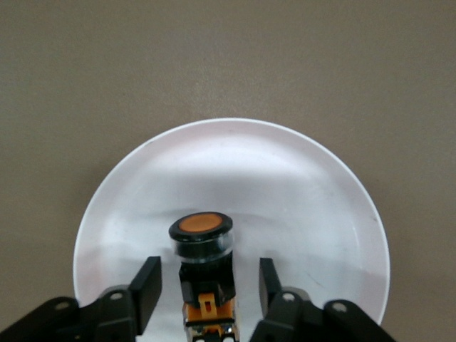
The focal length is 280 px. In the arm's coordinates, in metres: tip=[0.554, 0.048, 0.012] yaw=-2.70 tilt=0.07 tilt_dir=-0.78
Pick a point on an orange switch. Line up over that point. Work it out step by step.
Orange switch: at (205, 246)
Spot straight below the gripper: (211, 272)
Error right in the image ≈ -0.001 m
Error up in the image ≈ 0.025 m
Image right, in the arm's axes = (cos(yaw), sin(yaw)) = (cos(-2.70), sin(-2.70)) = (-0.904, -0.427)
Image up, in the arm's axes = (-sin(yaw), cos(yaw)) = (0.427, -0.904)
Move = error right × image right + error up × image up = -0.001 × (-0.904, -0.427) + 0.025 × (0.427, -0.904) = (0.012, -0.022) m
New position = tip + move = (0.554, 0.048) + (0.012, -0.022) = (0.566, 0.026) m
Distance to move = √(0.012² + (-0.022)²) = 0.025 m
Lined up already (within 0.02 m)? 0.025 ≥ 0.02, so no
